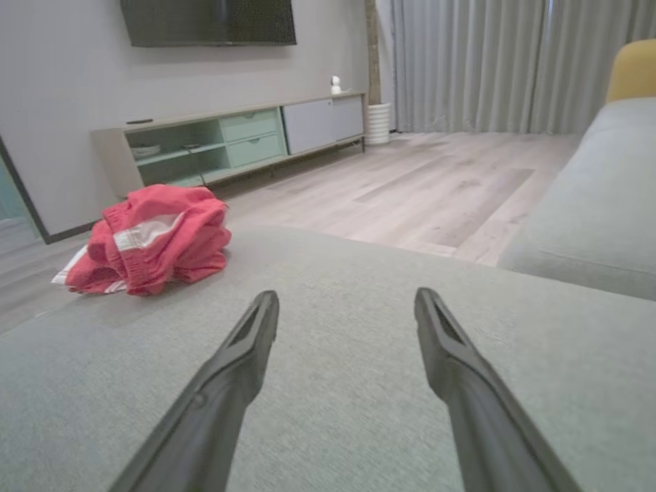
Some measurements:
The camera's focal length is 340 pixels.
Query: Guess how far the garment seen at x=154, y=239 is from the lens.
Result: 1.2 ft.
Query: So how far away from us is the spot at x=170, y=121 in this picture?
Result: 6.0 ft.
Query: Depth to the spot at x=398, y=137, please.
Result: 12.1 ft.
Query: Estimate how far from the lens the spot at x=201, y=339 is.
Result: 1.0 ft.
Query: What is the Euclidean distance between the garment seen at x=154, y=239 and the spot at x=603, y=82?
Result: 11.9 ft.
